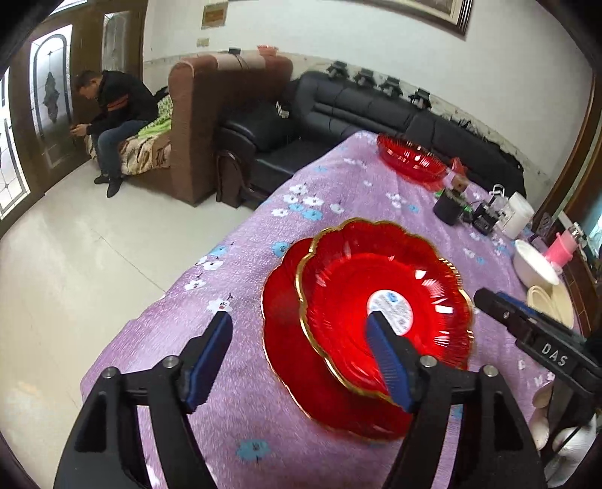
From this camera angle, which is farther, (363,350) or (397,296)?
(397,296)

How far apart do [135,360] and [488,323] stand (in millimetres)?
412

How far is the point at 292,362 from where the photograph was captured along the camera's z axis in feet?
0.446

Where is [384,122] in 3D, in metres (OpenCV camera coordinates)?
(0.512, -0.786, 1.164)

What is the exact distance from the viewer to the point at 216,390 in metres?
0.142

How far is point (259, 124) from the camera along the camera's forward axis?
3.619 ft

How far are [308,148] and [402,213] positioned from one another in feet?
3.535

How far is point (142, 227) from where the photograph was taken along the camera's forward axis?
1.158 meters

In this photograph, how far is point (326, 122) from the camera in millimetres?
1271

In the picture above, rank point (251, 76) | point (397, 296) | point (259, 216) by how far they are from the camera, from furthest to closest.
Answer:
point (251, 76) > point (259, 216) > point (397, 296)

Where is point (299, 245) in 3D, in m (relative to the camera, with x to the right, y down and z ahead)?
(0.000, -0.007, 0.200)

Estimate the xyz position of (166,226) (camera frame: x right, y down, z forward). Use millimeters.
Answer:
(-778, -156, 1186)

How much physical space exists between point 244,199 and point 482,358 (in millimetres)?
1335

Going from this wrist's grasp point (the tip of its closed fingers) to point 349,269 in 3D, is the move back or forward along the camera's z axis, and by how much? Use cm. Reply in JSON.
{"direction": "forward", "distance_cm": 5.8}

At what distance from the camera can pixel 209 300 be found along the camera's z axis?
0.613ft

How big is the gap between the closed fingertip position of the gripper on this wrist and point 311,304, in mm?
21

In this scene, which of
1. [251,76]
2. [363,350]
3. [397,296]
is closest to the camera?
[363,350]

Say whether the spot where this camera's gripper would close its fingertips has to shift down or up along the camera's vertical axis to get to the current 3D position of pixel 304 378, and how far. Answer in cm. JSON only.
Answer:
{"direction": "down", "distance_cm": 4.5}

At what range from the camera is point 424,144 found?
1.134 metres

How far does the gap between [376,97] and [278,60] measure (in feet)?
2.304

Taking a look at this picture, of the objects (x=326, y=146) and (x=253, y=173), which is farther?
(x=326, y=146)

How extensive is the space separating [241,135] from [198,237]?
0.593 meters

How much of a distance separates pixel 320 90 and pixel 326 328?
1516 mm

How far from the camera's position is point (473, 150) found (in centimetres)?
103.2

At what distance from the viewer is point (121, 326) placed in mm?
769

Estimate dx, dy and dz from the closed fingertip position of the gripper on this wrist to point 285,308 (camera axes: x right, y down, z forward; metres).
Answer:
(-0.010, 0.004, 0.030)

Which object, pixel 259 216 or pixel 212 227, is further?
pixel 212 227
